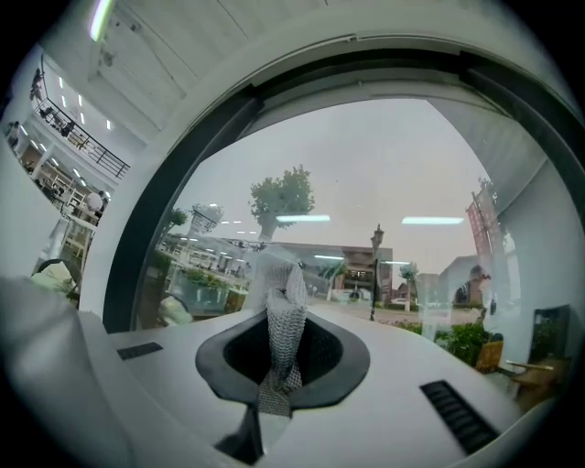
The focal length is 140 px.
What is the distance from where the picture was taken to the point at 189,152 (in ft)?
1.663

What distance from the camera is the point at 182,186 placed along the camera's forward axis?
1.643 feet

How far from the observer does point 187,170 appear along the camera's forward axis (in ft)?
1.689

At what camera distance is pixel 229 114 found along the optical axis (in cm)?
67.9

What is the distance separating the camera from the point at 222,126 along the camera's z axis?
0.653 metres

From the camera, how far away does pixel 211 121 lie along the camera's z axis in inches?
22.97

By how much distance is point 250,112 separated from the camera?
2.766ft

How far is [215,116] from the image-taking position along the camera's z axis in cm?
59.6
